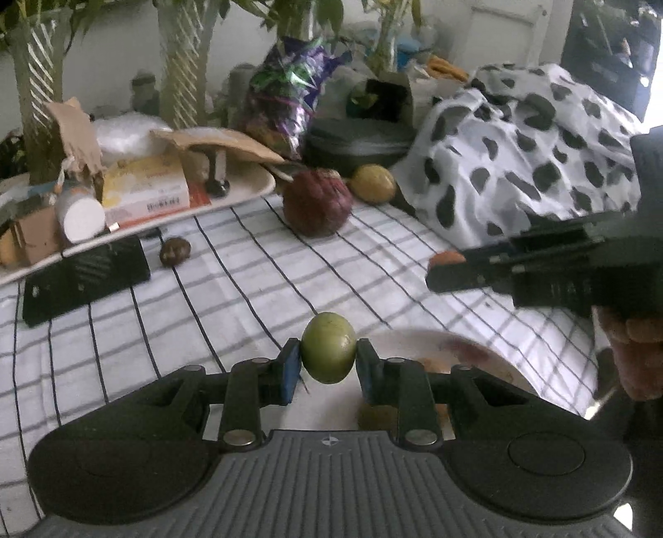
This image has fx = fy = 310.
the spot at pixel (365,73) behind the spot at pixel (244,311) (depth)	321 millimeters.
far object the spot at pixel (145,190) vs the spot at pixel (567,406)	The spot at pixel (145,190).
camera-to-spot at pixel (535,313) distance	308 millimeters.
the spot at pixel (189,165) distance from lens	374 millimeters.
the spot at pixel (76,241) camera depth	244 millimeters.
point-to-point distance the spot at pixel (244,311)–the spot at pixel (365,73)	592 millimeters.
